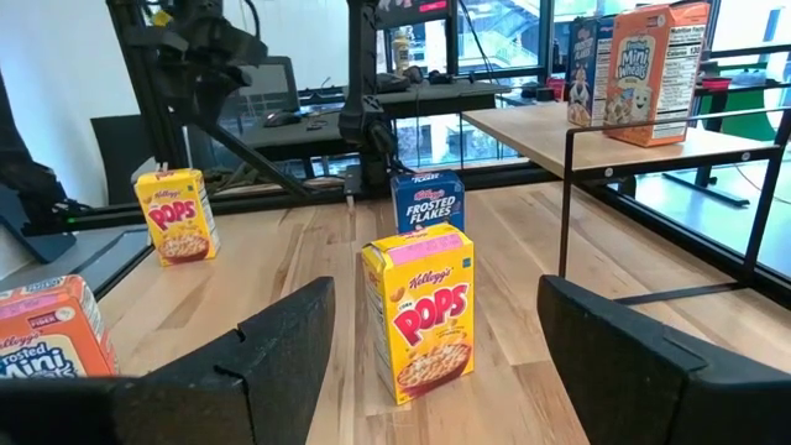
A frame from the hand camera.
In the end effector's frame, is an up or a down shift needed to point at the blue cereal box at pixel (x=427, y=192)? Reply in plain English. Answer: For pointing at the blue cereal box at pixel (x=427, y=192), the required vertical shift in gripper coordinates is down.
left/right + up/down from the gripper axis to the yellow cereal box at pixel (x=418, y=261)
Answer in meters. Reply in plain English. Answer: The sideways and vertical offset from the gripper's axis to the yellow cereal box at pixel (x=418, y=261) is 0.001 meters to the left and 0.064 meters down.
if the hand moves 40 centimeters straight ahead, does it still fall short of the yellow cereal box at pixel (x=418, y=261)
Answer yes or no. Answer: No.
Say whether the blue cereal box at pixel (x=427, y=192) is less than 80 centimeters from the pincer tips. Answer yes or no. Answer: Yes.
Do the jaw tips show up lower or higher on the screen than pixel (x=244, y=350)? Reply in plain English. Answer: The jaw tips are higher in the picture.
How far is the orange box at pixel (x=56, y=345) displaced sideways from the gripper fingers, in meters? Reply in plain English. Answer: In the left-right direction, the orange box at pixel (x=56, y=345) is displaced from the claw by 0.237 meters to the left.
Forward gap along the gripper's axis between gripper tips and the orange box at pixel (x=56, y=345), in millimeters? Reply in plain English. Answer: Projected onto the approach axis, the distance from the fingertips to the orange box at pixel (x=56, y=345) comes to 118 millimeters.
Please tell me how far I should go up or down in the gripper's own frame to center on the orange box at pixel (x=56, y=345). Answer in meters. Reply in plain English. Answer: The up/down offset of the orange box at pixel (x=56, y=345) from the tool axis, in the gripper's own frame, is 0.110 meters down.
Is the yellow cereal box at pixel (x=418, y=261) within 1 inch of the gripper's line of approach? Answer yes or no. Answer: No.
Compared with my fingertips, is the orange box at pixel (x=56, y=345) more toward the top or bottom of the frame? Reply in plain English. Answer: The orange box at pixel (x=56, y=345) is nearer the bottom of the frame than the fingertips.
